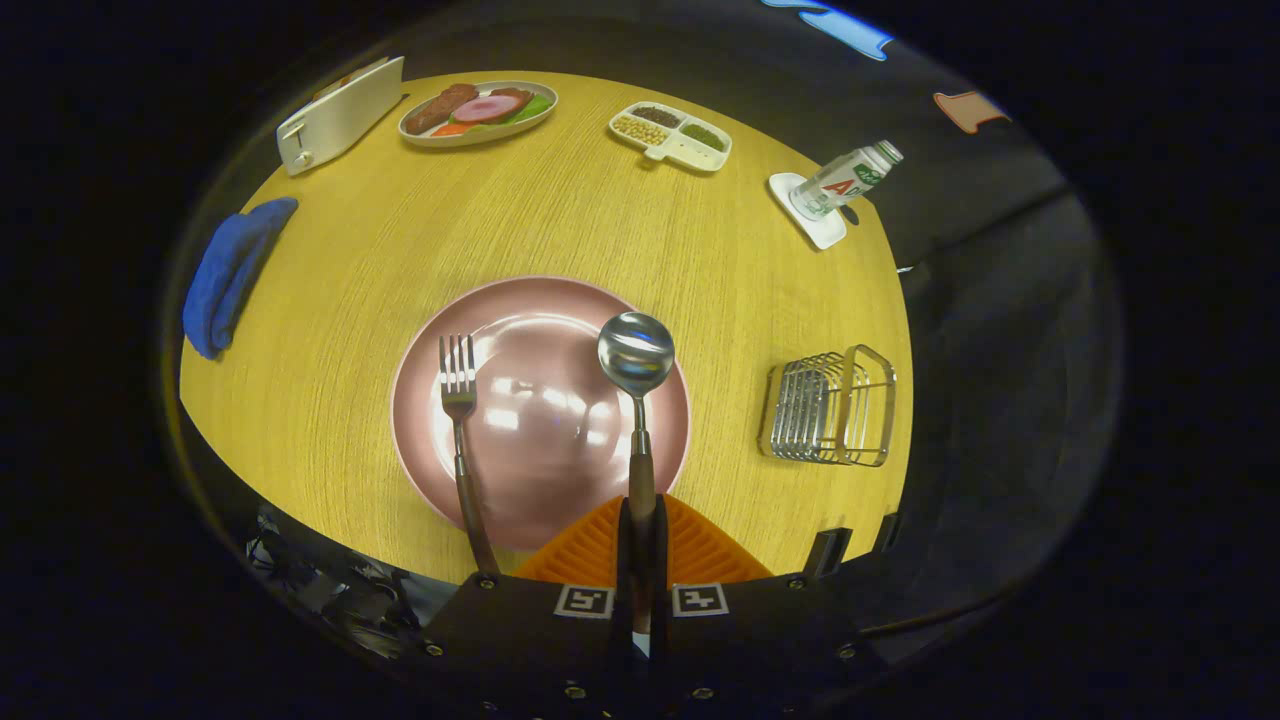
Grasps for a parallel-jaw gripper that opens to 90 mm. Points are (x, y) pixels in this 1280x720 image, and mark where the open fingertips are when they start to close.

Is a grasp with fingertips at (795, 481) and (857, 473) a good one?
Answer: No

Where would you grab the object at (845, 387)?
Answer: [[816, 396], [871, 417]]

